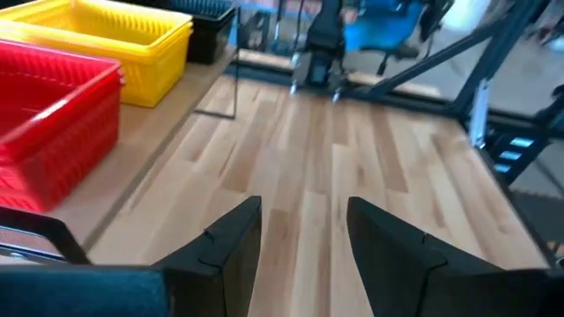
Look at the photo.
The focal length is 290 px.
The spot at (495, 251) has a depth from the camera of 41.2 cm.
In terms of distance to the camera, between the spot at (343, 237) and the spot at (432, 150) the larger belongs to the spot at (432, 150).
The camera's distance to the spot at (39, 220) comes out to 15.0 cm.
Looking through the camera, the spot at (296, 84) is about 71.1 cm away.
